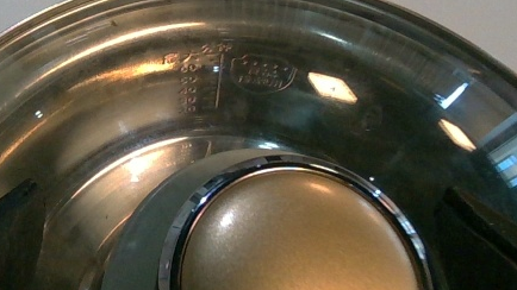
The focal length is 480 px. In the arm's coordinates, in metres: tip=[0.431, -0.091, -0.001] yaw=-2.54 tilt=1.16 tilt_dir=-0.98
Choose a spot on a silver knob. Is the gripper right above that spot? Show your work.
Silver knob: pixel (303, 277)
Where the gripper would land: (235, 199)
Error right in the picture ≈ 0.007 m
Error up in the picture ≈ -0.021 m
Picture right, in the arm's axes = (cos(yaw), sin(yaw)) = (cos(-2.54), sin(-2.54)) = (-0.824, -0.566)
Picture up, in the arm's axes = (-sin(yaw), cos(yaw)) = (0.566, -0.824)
Move = error right × picture right + error up × picture up = 0.007 × (-0.824, -0.566) + (-0.021) × (0.566, -0.824) = (-0.018, 0.013) m
Goal = tip + move = (0.431, -0.091) + (-0.018, 0.013) = (0.413, -0.078) m
Distance to move = √((-0.018)² + 0.013²) = 0.022 m
Lined up (within 0.02 m)? 0.022 ≥ 0.02, so no
